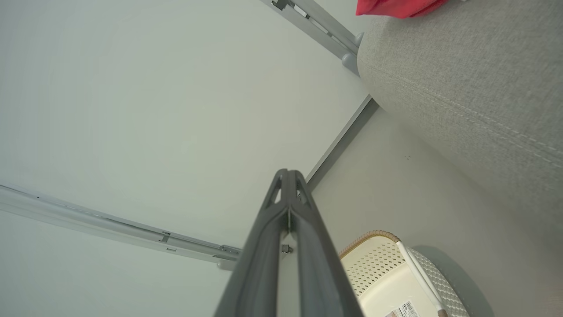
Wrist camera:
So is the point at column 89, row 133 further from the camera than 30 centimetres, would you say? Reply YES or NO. YES
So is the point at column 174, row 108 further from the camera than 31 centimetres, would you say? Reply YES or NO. YES
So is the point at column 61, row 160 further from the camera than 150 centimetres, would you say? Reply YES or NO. NO
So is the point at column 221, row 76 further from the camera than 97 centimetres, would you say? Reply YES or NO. NO
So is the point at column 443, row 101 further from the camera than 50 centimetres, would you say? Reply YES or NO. NO
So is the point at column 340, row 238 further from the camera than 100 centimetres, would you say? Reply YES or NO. NO
